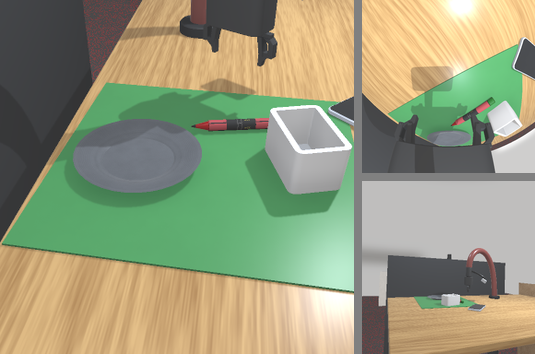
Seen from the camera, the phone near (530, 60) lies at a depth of 5.0 inches.
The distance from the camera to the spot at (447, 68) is 6.1 inches.
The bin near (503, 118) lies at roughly 6.8 inches from the camera.
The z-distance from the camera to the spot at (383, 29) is 4.2 inches.
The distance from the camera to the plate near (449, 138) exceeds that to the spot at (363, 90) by 4.8 inches.
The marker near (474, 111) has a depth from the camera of 7.9 inches.
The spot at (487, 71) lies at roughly 6.1 inches from the camera.
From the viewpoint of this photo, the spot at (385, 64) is 5.7 inches away.
